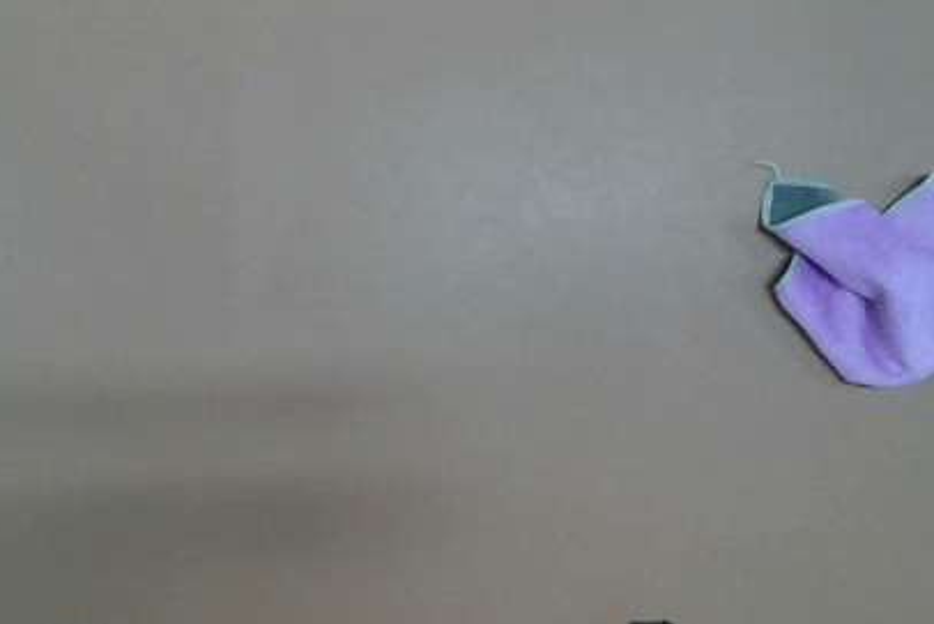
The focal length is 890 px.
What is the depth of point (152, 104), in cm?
60.3
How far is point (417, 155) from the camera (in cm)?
60.7
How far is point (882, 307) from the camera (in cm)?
59.5
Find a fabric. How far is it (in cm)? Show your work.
Location: (896, 288)
Opposite edges: (898, 386), (901, 199)
Size in the image = √((901 − 898)² + (386 − 199)²) = 187 px
True size ≈ 12.9 cm
Depth = focal length × true size ÷ size in the image = 890 × 12.9 ÷ 187 = 61.4 cm
